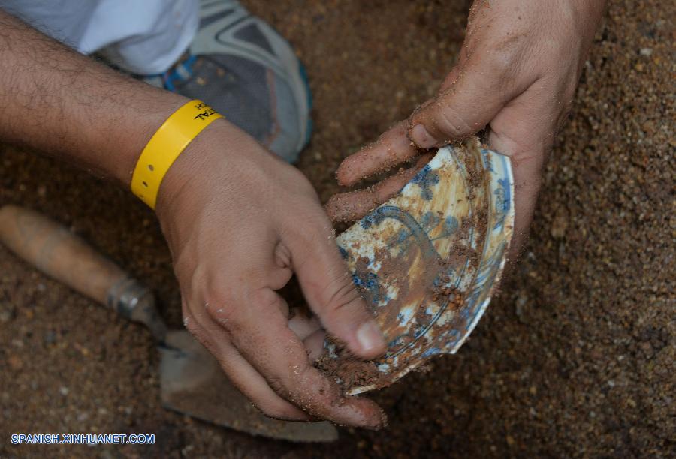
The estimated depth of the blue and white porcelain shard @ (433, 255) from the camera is 46 centimeters.
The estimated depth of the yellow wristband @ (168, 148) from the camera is 44 centimeters.
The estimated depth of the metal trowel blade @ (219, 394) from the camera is 60 centimeters.
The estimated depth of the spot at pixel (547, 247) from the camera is 54 centimeters.
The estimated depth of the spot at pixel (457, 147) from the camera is 46 centimeters.
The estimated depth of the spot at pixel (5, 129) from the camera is 46 centimeters.
